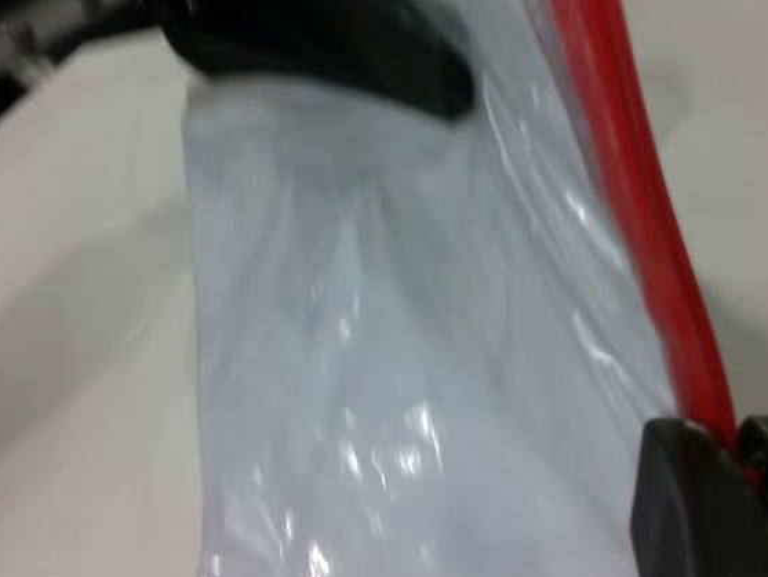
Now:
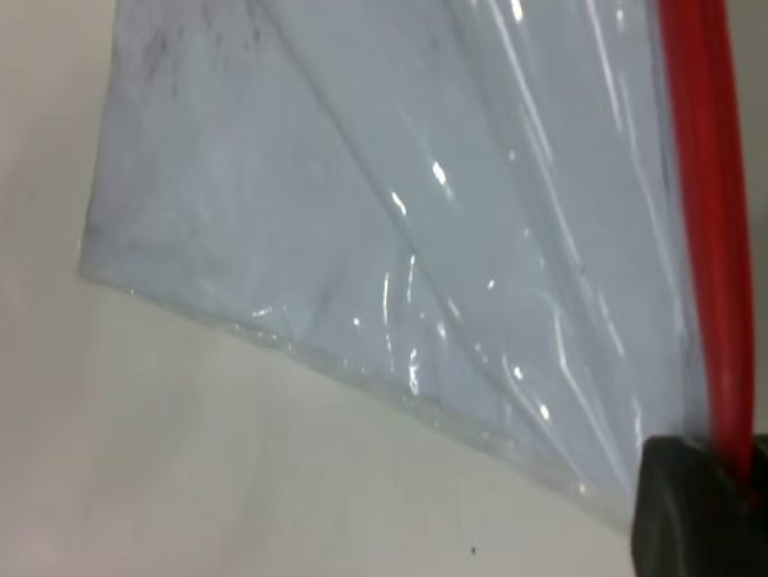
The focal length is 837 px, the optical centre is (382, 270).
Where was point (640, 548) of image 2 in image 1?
on the gripper
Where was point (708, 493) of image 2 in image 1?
on the gripper
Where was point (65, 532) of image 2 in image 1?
out of view
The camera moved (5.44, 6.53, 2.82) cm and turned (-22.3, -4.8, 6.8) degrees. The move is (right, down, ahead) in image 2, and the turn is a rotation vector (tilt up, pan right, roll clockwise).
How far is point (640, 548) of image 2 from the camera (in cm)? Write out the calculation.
Same point in image 1: it moves with the camera, so can't triangulate
Depth by eye ≈ 12.8 cm
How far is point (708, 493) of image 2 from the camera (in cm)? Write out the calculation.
Same point in image 1: it moves with the camera, so can't triangulate
Depth by eye ≈ 10.6 cm
